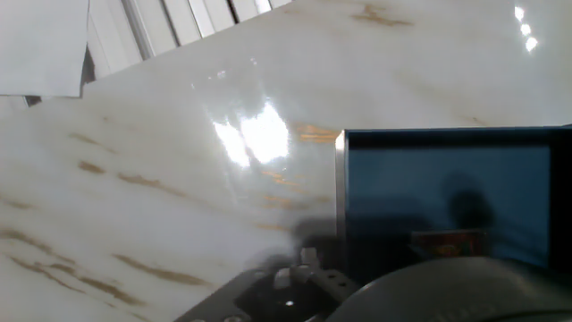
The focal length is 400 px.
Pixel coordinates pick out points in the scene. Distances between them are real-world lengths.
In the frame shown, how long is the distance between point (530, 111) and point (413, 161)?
0.099m

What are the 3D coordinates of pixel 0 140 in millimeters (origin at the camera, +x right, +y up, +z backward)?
(-212, 16, -294)

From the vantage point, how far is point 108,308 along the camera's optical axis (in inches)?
11.62

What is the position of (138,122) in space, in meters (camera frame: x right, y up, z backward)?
(-0.113, 0.030, -0.297)

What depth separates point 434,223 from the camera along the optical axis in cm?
29.4

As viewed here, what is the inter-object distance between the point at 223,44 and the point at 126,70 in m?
0.074

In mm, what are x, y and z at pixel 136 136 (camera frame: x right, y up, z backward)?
(-114, 19, -297)

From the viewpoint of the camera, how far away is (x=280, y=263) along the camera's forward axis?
0.980 ft

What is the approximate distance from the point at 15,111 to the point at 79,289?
137 mm

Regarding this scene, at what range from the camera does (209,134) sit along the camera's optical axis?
11.76 inches

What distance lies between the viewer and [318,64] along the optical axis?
0.301 metres

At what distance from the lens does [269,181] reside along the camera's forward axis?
0.299 metres

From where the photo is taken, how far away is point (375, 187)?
293mm

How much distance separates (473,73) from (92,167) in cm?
29.0

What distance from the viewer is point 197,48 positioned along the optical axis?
0.299 meters

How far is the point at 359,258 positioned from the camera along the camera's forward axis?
29.3cm

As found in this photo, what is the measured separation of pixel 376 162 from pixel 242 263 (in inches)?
4.85

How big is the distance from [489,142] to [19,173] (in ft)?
1.120
